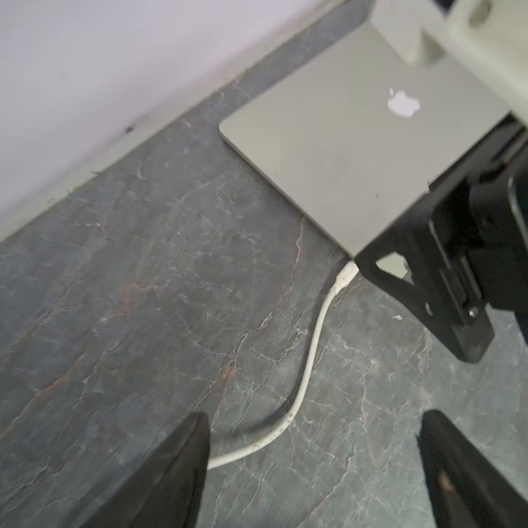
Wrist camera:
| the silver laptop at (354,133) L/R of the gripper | right |
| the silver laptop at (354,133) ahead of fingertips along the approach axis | 9.5in |
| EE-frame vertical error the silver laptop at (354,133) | 2.4in up |
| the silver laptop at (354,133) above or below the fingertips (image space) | above |
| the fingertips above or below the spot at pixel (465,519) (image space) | above |
